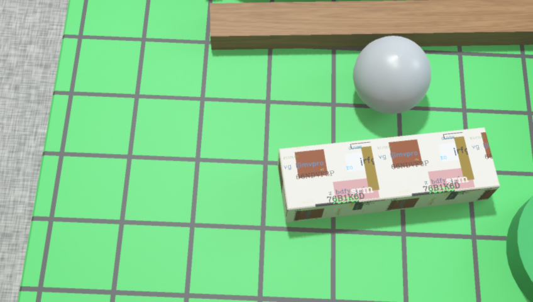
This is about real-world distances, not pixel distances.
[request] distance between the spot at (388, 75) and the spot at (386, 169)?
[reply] About 6.5 cm.
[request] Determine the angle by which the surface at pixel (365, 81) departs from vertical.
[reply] About 27°.
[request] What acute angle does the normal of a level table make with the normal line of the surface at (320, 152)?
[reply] About 0°.
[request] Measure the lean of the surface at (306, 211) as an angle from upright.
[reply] About 0°.
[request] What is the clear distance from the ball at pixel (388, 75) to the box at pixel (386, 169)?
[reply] About 2.1 cm.
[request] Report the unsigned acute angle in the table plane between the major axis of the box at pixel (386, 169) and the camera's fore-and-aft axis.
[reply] About 80°.
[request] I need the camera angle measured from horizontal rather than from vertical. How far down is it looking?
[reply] About 67°.
